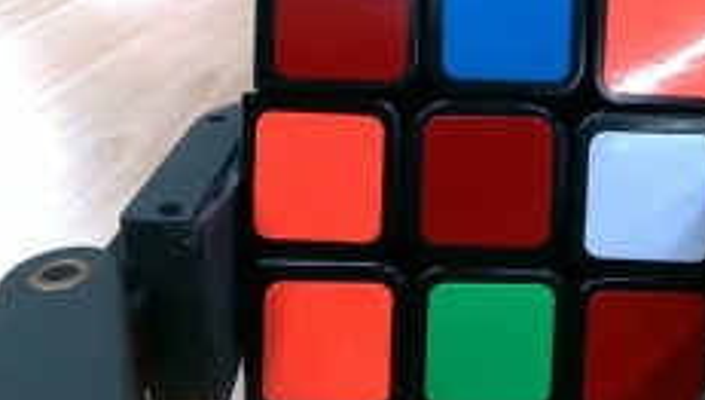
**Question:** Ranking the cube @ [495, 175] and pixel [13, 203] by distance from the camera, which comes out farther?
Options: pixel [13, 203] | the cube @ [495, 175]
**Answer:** pixel [13, 203]

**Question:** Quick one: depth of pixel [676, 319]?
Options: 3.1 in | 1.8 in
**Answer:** 3.1 in

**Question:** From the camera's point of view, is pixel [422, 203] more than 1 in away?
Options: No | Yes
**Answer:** Yes

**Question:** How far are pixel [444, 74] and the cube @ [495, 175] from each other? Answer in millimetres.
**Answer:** 14 mm

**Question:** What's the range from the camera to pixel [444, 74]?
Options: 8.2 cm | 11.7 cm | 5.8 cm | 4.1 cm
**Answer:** 8.2 cm

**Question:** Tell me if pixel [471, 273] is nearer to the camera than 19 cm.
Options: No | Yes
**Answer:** Yes

